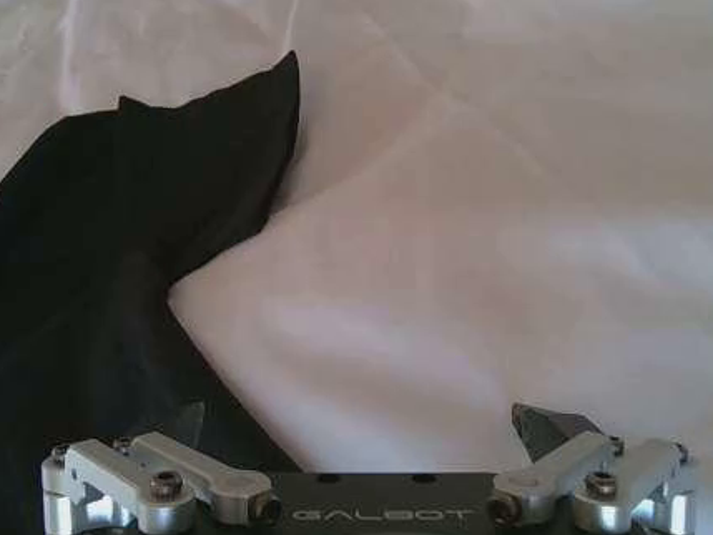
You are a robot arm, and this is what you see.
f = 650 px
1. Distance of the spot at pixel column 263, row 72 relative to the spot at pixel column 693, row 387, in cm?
34.1 centimeters
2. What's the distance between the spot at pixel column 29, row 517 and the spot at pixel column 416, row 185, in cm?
23.1 centimeters
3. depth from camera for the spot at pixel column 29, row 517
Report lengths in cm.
27.3 centimeters
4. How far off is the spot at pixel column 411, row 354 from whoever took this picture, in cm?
26.1 centimeters
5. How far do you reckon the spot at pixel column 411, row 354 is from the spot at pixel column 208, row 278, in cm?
12.5 centimeters
